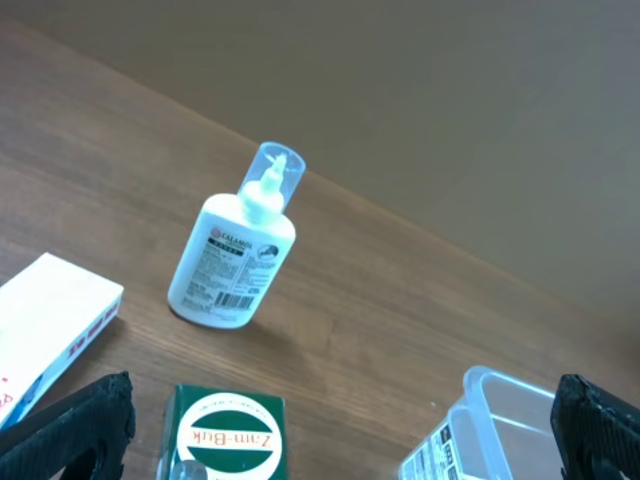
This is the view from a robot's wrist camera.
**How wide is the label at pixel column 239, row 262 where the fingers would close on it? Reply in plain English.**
It's about 49 mm across.

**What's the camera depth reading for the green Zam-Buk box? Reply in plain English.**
Around 233 mm.

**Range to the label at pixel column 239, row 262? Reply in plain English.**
That's 281 mm.

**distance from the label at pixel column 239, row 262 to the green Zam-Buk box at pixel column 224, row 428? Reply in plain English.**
About 100 mm apart.

